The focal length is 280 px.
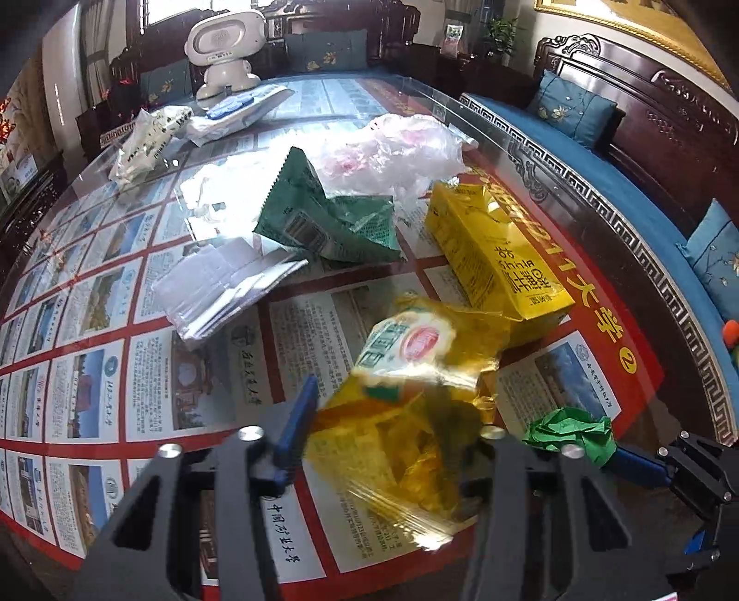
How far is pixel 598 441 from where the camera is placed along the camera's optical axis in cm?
9.8

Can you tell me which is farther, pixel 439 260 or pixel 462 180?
pixel 462 180

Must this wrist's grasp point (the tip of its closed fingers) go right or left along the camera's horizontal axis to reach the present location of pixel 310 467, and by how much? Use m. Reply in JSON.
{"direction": "left", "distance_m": 0.027}

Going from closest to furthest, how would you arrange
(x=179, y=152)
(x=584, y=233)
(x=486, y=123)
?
(x=584, y=233) < (x=179, y=152) < (x=486, y=123)

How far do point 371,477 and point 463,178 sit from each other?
11.70 inches

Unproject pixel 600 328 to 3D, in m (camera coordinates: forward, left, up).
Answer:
(0.174, -0.185, -0.016)

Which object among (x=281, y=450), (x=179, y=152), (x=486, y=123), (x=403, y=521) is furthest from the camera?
(x=486, y=123)

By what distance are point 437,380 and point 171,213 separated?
27.8 centimetres

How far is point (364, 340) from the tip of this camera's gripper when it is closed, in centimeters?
3.1

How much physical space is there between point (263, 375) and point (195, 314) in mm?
52

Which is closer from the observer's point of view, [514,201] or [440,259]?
[440,259]

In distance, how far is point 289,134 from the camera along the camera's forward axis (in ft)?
1.094

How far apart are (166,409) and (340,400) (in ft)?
0.322

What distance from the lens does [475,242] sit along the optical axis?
0.155 m

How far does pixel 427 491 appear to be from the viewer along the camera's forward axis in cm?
11.1

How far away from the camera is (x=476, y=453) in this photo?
73 mm

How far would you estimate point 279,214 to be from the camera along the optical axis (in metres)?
0.175

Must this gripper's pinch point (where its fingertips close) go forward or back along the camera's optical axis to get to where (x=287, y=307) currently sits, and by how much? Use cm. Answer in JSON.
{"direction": "forward", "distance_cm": 3.3}

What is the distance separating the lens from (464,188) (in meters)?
0.187

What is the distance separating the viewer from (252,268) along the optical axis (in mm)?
171

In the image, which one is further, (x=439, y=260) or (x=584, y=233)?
(x=584, y=233)

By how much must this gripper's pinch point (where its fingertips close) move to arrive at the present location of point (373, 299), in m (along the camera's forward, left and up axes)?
(0.042, -0.002, 0.040)

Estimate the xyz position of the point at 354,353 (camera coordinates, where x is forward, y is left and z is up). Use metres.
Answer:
(0.150, 0.009, -0.024)

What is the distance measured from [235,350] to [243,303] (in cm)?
3.4

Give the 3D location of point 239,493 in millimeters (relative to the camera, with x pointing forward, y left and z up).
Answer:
(52, 31, -44)

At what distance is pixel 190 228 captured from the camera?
203 millimetres

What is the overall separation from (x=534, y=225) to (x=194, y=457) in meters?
0.309
